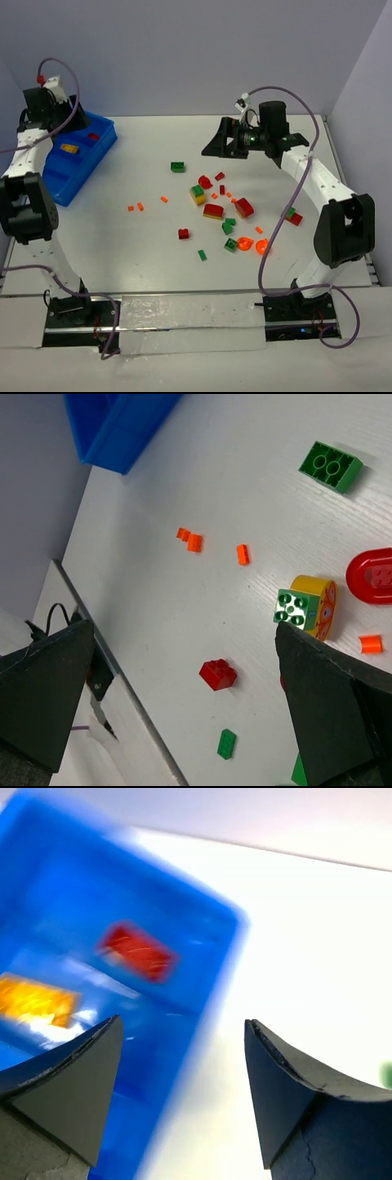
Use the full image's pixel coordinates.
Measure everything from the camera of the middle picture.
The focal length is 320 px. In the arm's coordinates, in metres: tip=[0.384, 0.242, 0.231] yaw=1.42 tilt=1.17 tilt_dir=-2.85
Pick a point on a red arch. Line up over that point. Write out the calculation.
Red arch: at (375, 576)
Spot straight below the gripper: (355, 624)
Offset right in the picture ≈ 0.025 m
Offset up in the picture ≈ 0.041 m
Picture right, in the arm's axes = (cos(yaw), sin(yaw)) = (cos(1.42), sin(1.42)) = (0.150, 0.989)
Picture up, in the arm's axes = (-sin(yaw), cos(yaw)) = (-0.989, 0.150)
Move = offset right × picture right + offset up × picture up = 0.025 × (0.150, 0.989) + 0.041 × (-0.989, 0.150) = (-0.037, 0.031) m
New position = tip + move = (0.384, 0.242) + (-0.037, 0.031) = (0.347, 0.273) m
Length of the move = √((-0.037)² + 0.031²) = 0.048 m
Lined up to begin with (within 0.02 m)? 0.048 ≥ 0.02, so no
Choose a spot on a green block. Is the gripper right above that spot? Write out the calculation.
Green block: at (307, 608)
Spot straight below the gripper: (355, 624)
Offset right in the picture ≈ -0.018 m
Offset up in the picture ≈ 0.014 m
Picture right, in the arm's axes = (cos(yaw), sin(yaw)) = (cos(1.42), sin(1.42)) = (0.150, 0.989)
Picture up, in the arm's axes = (-sin(yaw), cos(yaw)) = (-0.989, 0.150)
Move = offset right × picture right + offset up × picture up = -0.018 × (0.150, 0.989) + 0.014 × (-0.989, 0.150) = (-0.017, -0.016) m
New position = tip + move = (0.384, 0.242) + (-0.017, -0.016) = (0.367, 0.226) m
Length of the move = √((-0.017)² + (-0.016)²) = 0.023 m
Lined up (within 0.02 m)? 0.023 ≥ 0.02, so no
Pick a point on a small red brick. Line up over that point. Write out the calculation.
Small red brick: at (219, 674)
Spot straight below the gripper: (355, 624)
Offset right in the picture ≈ -0.147 m
Offset up in the picture ≈ -0.060 m
Picture right, in the arm's axes = (cos(yaw), sin(yaw)) = (cos(1.42), sin(1.42)) = (0.150, 0.989)
Picture up, in the arm's axes = (-sin(yaw), cos(yaw)) = (-0.989, 0.150)
Move = offset right × picture right + offset up × picture up = -0.147 × (0.150, 0.989) + (-0.060) × (-0.989, 0.150) = (0.037, -0.154) m
New position = tip + move = (0.384, 0.242) + (0.037, -0.154) = (0.421, 0.088) m
Length of the move = √(0.037² + (-0.154)²) = 0.158 m
Lined up to begin with (within 0.02 m)? 0.158 ≥ 0.02, so no
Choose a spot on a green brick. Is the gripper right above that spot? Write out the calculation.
Green brick: at (329, 467)
Spot straight below the gripper: (355, 624)
Offset right in the picture ≈ -0.007 m
Offset up in the picture ≈ 0.149 m
Picture right, in the arm's axes = (cos(yaw), sin(yaw)) = (cos(1.42), sin(1.42)) = (0.150, 0.989)
Picture up, in the arm's axes = (-sin(yaw), cos(yaw)) = (-0.989, 0.150)
Move = offset right × picture right + offset up × picture up = -0.007 × (0.150, 0.989) + 0.149 × (-0.989, 0.150) = (-0.148, 0.015) m
New position = tip + move = (0.384, 0.242) + (-0.148, 0.015) = (0.236, 0.257) m
Length of the move = √((-0.148)² + 0.015²) = 0.149 m
Lined up (within 0.02 m)? 0.149 ≥ 0.02, so no
